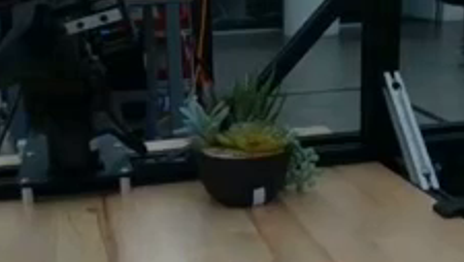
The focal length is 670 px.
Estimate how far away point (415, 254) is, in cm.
56.1
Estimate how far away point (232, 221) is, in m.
0.644
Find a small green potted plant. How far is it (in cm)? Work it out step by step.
Location: (256, 161)
Edges: (232, 90), (270, 202)
Size in pixels = √((270 - 232)² + (202 - 90)²) = 118 px
True size ≈ 12.4 cm
Distance from the camera = focal length · true size / size in pixels = 670 · 12.4 / 118 = 70.4 cm
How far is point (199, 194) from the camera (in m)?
0.715
